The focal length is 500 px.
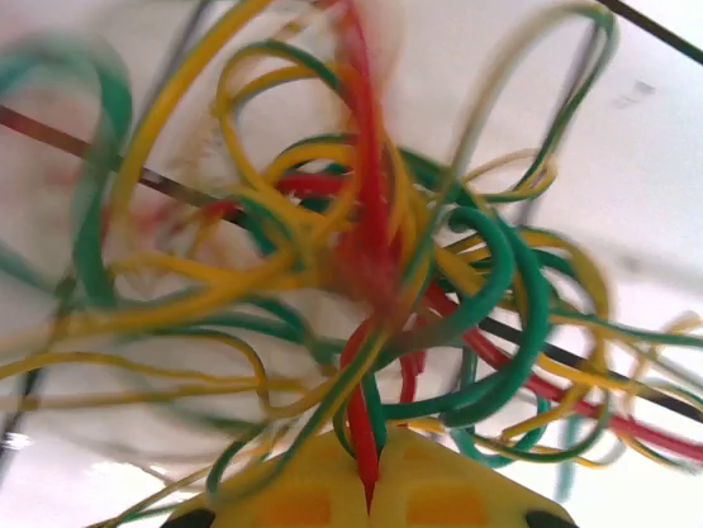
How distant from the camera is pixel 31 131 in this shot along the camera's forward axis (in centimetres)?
11.9

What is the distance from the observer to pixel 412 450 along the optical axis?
0.266 ft

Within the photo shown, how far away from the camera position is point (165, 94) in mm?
123

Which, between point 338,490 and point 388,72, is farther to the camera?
point 388,72

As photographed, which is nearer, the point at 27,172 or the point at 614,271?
the point at 27,172

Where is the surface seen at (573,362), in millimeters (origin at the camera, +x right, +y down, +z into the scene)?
(65, 29, 144)

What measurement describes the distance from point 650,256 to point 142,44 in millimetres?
151

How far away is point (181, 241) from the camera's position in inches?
4.89

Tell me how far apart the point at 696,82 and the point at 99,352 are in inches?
7.26

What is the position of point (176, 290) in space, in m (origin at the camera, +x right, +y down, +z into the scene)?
(-0.043, 0.007, 0.124)

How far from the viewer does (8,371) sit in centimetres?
11.9

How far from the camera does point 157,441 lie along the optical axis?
12.4 centimetres

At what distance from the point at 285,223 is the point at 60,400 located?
0.228 feet

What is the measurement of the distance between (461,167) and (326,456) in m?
0.09

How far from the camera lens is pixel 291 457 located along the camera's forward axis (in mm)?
79

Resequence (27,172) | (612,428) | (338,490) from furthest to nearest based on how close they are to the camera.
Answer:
(612,428) > (27,172) > (338,490)

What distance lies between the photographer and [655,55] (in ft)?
0.48

